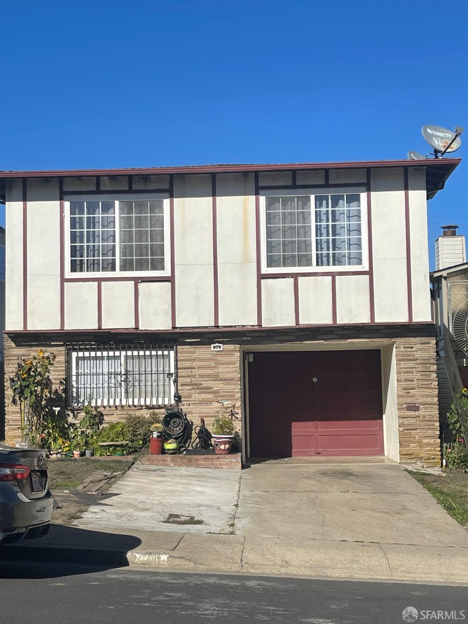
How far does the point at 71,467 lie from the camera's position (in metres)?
12.0

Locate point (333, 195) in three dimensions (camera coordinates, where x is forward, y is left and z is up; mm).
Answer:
(13828, -2024, 2367)

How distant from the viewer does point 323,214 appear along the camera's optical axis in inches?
544

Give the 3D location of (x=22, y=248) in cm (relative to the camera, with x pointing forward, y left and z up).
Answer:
(1379, 429, 130)

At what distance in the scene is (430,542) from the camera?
836 centimetres

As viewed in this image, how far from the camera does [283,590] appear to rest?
6.38 m

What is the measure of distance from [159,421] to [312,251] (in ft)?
15.1

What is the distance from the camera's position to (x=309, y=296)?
13.5 meters

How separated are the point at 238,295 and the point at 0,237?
9.06 meters

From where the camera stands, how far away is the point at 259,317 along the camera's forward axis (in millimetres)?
13539

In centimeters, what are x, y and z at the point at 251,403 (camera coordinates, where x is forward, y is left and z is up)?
(1502, -38, -202)

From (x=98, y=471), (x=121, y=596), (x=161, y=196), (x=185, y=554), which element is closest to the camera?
(x=121, y=596)

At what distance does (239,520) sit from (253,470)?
155 inches

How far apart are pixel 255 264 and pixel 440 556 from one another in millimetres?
7205

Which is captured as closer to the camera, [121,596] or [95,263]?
[121,596]

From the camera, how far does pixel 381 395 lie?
14.8 meters

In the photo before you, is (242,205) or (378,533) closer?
(378,533)

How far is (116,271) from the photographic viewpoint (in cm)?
1379

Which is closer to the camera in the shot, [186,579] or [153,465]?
[186,579]

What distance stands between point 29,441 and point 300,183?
294 inches

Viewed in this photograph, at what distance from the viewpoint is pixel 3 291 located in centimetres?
1956

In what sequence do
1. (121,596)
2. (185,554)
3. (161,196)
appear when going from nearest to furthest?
(121,596) < (185,554) < (161,196)

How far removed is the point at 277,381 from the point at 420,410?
319 cm
